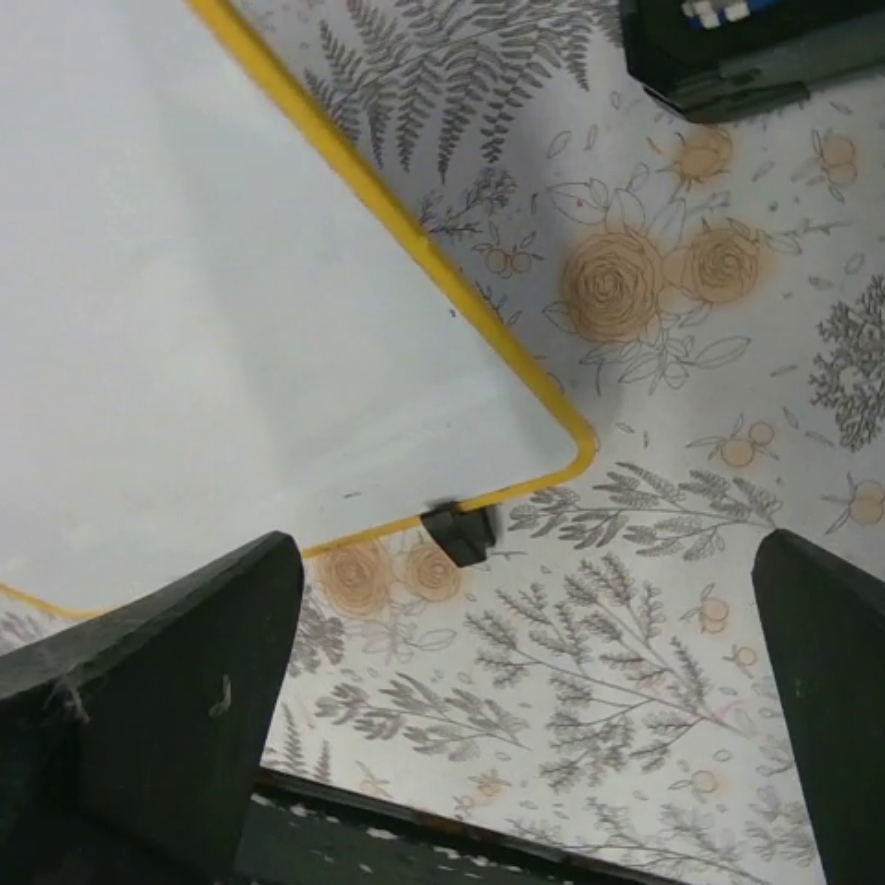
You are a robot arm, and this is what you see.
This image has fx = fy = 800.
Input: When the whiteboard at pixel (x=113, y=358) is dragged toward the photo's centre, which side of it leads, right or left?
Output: right
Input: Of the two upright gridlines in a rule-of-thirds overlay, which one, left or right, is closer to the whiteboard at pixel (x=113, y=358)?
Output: left
